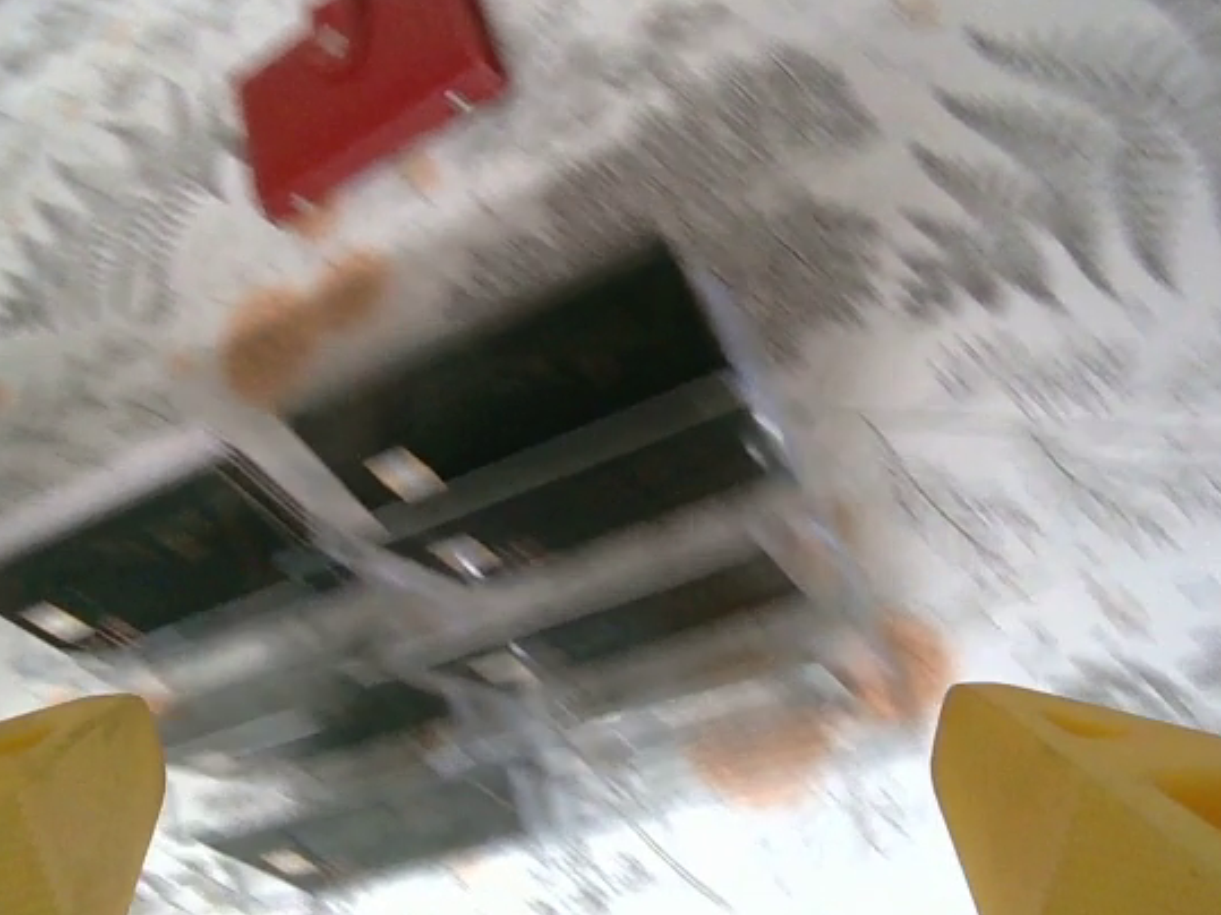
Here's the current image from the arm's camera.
| the red card holder length | 4.1 inches |
